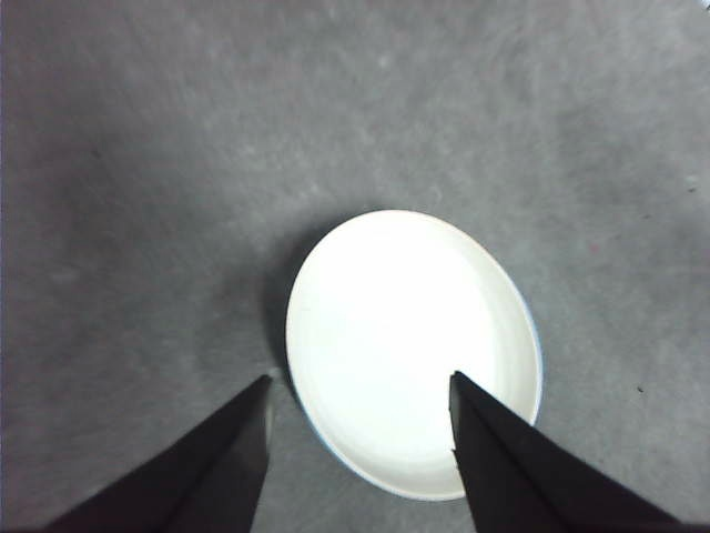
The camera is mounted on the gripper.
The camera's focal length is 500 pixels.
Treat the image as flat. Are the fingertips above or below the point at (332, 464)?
above
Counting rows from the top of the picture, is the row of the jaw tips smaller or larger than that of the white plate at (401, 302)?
larger
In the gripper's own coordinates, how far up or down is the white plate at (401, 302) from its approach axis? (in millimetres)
down: 93 millimetres
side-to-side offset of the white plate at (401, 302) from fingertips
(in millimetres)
right: 28 millimetres
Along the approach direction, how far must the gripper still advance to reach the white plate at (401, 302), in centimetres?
25.4 centimetres
